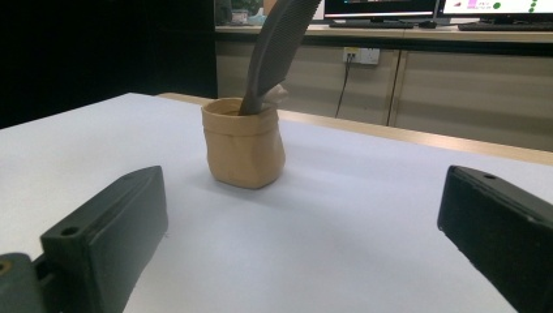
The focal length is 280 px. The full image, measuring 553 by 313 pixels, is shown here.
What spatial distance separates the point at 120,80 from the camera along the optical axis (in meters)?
1.435

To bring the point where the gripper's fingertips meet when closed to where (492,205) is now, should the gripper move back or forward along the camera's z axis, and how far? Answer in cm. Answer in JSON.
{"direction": "back", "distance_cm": 4.1}

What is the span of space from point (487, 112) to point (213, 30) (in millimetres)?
1268

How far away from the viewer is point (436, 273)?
193 millimetres

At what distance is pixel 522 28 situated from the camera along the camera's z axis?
1.100 meters

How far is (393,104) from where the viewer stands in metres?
1.410

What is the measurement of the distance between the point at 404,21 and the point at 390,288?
1.712 metres

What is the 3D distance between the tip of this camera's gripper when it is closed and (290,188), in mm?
181

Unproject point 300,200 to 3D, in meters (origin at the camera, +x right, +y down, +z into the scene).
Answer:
(0.024, 0.042, 0.272)

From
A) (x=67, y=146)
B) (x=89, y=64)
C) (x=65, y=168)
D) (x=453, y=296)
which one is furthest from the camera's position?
(x=89, y=64)

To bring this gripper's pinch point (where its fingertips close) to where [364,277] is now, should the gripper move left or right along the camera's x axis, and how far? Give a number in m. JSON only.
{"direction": "right", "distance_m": 0.052}

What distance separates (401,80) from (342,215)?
50.74 inches

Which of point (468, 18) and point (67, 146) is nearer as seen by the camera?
point (67, 146)

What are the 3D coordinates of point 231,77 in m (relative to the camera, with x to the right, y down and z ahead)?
(-0.271, -0.476, 1.724)

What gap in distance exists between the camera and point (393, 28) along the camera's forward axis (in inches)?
54.93

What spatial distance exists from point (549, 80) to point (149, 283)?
1.483m

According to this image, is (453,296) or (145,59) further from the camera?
(145,59)

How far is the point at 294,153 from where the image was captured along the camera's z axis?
36.1cm

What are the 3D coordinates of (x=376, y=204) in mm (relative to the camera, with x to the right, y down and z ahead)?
(93, 45, 264)

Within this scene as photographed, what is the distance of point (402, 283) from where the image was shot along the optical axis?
0.615ft

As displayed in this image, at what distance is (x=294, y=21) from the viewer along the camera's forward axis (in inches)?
7.71

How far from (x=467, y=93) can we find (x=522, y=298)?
4.715ft

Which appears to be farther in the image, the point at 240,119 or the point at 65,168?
the point at 65,168

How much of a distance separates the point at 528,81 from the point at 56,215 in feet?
4.955

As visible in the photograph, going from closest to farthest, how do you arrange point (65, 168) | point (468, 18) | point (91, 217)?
point (91, 217), point (65, 168), point (468, 18)

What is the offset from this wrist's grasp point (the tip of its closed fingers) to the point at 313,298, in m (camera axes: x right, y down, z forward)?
(0.015, 0.084, 0.068)

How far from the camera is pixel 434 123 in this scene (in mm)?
1345
